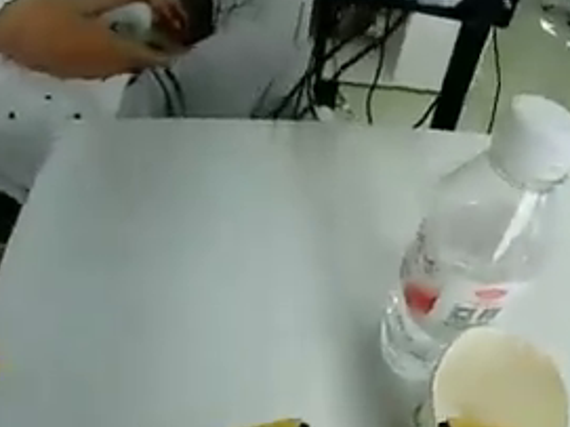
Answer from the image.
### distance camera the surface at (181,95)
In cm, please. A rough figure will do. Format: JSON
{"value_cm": 66}

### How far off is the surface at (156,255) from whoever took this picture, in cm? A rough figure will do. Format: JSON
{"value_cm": 30}

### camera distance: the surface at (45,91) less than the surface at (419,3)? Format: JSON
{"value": false}

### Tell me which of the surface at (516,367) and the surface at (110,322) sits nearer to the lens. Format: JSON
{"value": "surface at (516,367)"}

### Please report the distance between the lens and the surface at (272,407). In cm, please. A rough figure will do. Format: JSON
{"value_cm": 23}

